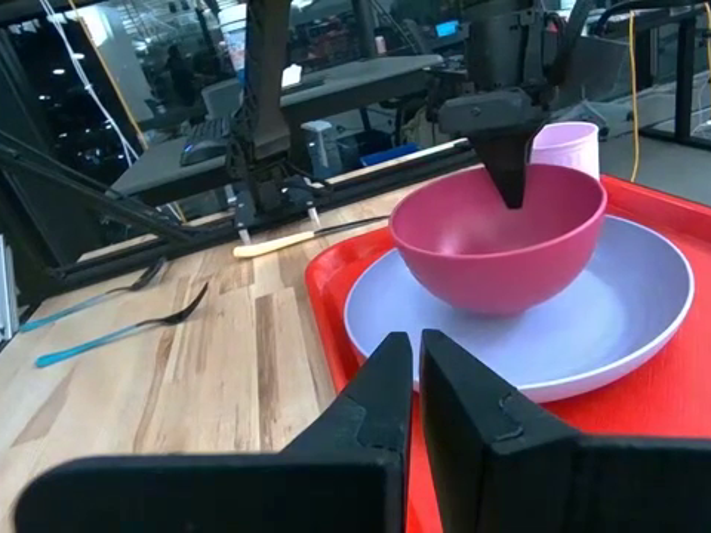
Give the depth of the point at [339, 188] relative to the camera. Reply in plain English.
Roughly 81.7 cm.
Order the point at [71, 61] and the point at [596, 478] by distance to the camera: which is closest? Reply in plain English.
It's the point at [596, 478].
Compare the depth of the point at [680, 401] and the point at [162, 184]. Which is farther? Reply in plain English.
The more distant is the point at [162, 184].
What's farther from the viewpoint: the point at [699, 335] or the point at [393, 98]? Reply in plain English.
That would be the point at [393, 98].
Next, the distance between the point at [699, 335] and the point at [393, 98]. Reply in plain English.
I get 94.9 cm.
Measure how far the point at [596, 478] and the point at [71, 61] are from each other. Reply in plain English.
Estimated: 432.1 cm.
